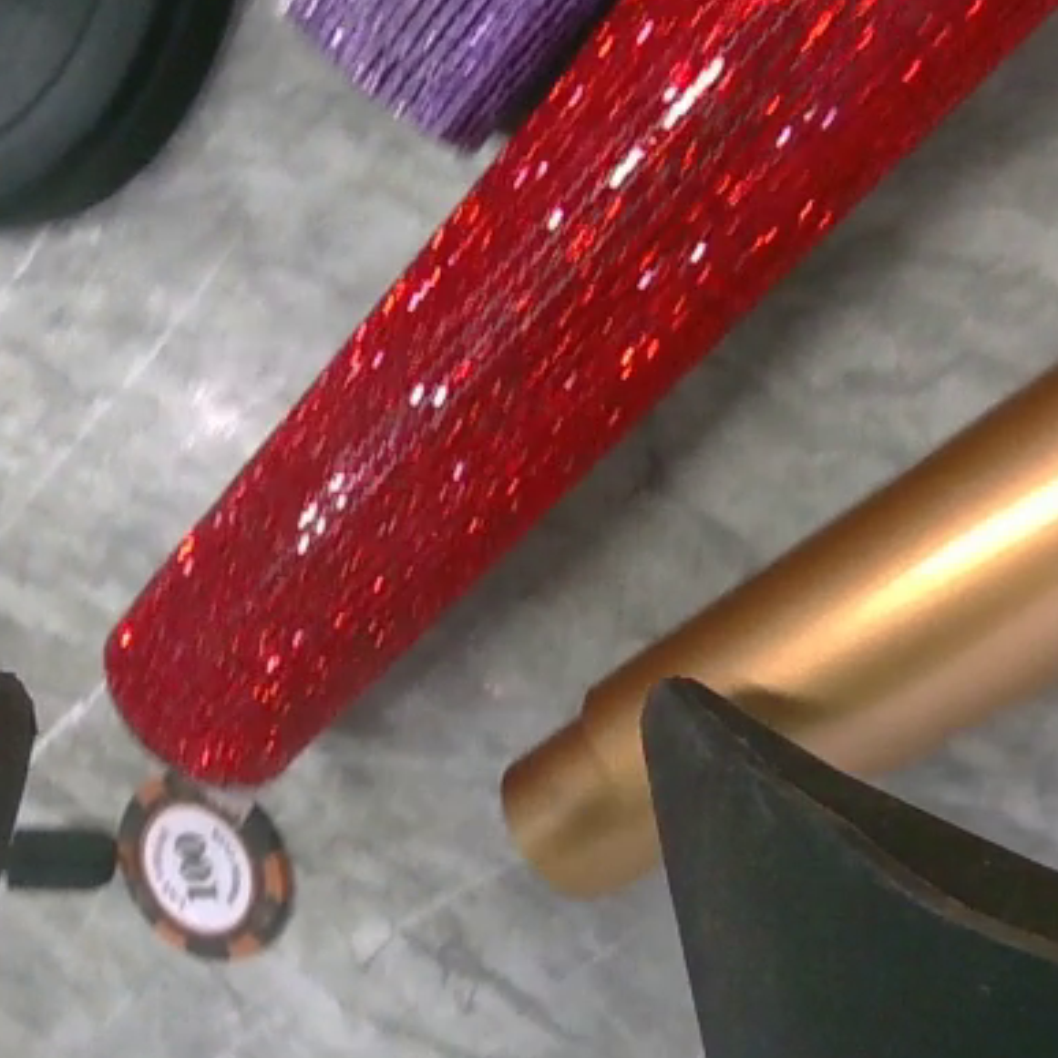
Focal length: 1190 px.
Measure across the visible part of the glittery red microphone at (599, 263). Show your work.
Actual size ≈ 3.7 cm
Opposite edges: (497, 160), (695, 361)
Size in pixels = √((695 − 497)² + (361 − 160)²) = 282 px
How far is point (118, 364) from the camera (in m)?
0.231
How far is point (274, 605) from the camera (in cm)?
17.8
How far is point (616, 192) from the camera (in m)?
0.145
